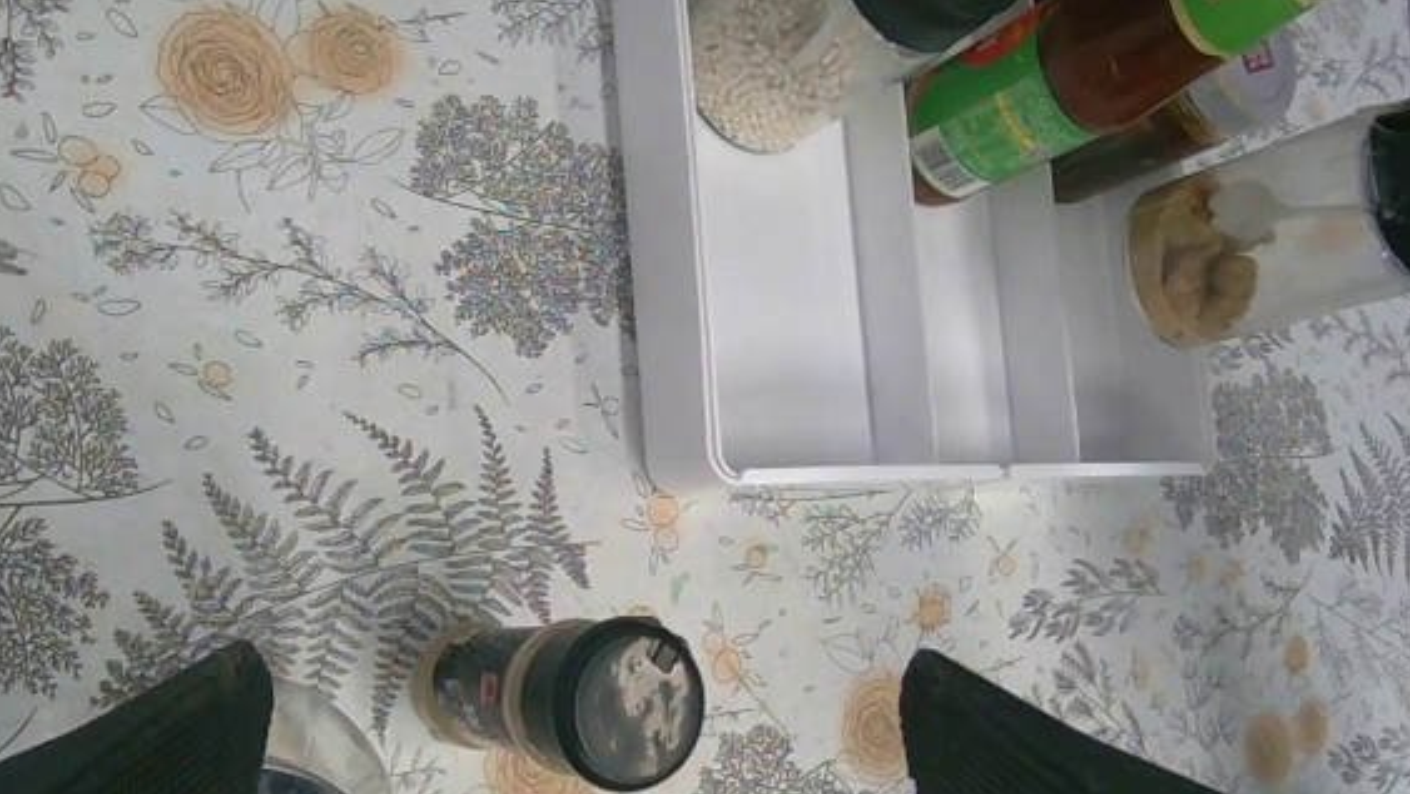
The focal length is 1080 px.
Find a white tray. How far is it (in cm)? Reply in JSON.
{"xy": [890, 341], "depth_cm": 41.9}
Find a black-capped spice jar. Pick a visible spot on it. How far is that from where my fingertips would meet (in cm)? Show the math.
Where the fingertips would meet: pixel (587, 663), depth ≈ 14.9 cm
Black-capped spice jar: pixel (572, 692), depth ≈ 24.7 cm
Forward = object depth − fingertip depth = 24.7 − 14.9 = 9.8 cm
Right of the fingertips ≈ -0.5 cm
Down from the fingertips ≈ 1.9 cm
Distance = √(forward² + right² + down²) = √(9.8² + (-0.5)² + 1.9²) = 10.0 cm
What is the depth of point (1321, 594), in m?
0.58
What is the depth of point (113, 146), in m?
0.31
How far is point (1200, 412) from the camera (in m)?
0.47
